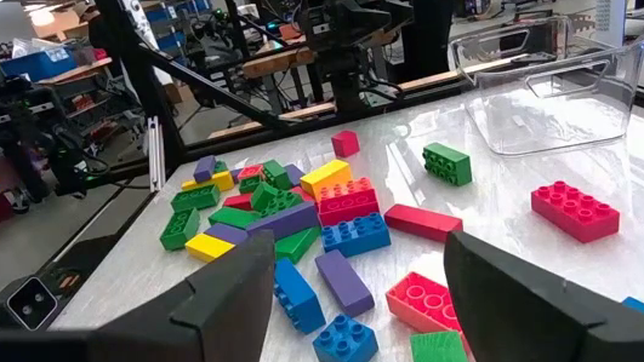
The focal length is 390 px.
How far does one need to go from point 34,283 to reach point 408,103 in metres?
0.630

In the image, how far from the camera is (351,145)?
0.607m

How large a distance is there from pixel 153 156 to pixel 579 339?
0.770 metres

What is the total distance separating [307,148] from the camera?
0.699 metres

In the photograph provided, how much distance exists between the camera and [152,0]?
3.776 metres

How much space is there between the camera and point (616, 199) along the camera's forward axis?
1.162 ft

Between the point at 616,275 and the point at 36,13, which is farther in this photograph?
the point at 36,13

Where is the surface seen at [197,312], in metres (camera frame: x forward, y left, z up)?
(0.061, 0.020, -0.021)

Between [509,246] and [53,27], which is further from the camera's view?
[53,27]

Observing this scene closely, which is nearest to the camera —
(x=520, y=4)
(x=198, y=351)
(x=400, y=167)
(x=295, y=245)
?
(x=198, y=351)

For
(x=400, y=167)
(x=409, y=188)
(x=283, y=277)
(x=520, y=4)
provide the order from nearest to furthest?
(x=283, y=277)
(x=409, y=188)
(x=400, y=167)
(x=520, y=4)

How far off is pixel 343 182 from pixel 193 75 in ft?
1.376

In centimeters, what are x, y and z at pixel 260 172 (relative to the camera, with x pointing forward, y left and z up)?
(59.0, 9.2, 1.3)

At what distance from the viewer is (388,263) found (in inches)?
14.13

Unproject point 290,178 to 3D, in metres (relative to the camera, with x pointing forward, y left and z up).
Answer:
(0.549, 0.044, 0.003)

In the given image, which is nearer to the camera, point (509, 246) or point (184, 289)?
point (184, 289)

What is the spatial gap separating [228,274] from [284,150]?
64.9cm

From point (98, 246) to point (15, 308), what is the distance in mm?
179

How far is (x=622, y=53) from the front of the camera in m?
0.406

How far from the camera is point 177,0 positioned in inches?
152.28

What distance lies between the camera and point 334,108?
79.4cm

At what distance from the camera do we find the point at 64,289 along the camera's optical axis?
1.496 ft

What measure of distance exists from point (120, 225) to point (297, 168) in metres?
0.295
